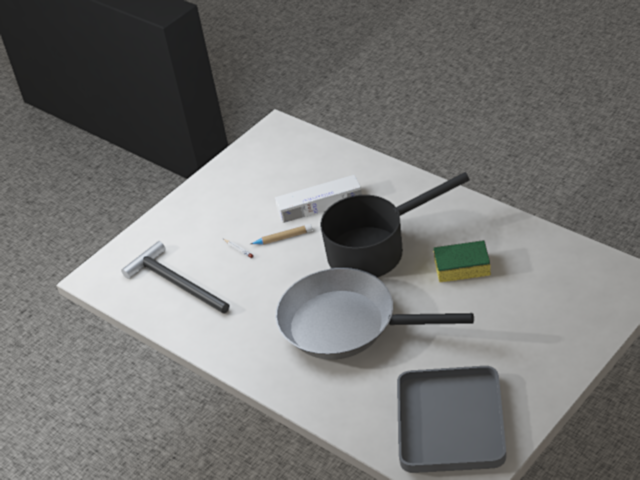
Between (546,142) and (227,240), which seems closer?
(227,240)

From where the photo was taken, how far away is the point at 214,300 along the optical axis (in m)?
2.698

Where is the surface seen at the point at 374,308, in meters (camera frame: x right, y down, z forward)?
(0.112, 0.141, 2.650)

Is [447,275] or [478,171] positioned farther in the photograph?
[478,171]

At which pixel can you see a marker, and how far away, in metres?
[283,234], 2.837 metres

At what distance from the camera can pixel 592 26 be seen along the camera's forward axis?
444.4 centimetres

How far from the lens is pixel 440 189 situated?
8.973 feet

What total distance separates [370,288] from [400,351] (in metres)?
0.172

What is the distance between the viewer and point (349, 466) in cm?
318.9

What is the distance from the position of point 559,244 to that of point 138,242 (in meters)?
0.931

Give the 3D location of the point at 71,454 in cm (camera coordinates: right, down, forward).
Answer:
(-64.1, 55.4, 333.2)

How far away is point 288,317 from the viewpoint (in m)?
2.648

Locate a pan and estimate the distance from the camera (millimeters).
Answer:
(344, 313), 2651 millimeters

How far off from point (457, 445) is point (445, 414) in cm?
7.7

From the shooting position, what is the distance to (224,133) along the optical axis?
4.055m

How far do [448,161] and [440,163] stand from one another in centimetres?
2.6

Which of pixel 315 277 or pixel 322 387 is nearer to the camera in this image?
pixel 322 387

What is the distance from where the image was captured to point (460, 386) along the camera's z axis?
2.469 metres

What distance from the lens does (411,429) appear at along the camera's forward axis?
2.407 m
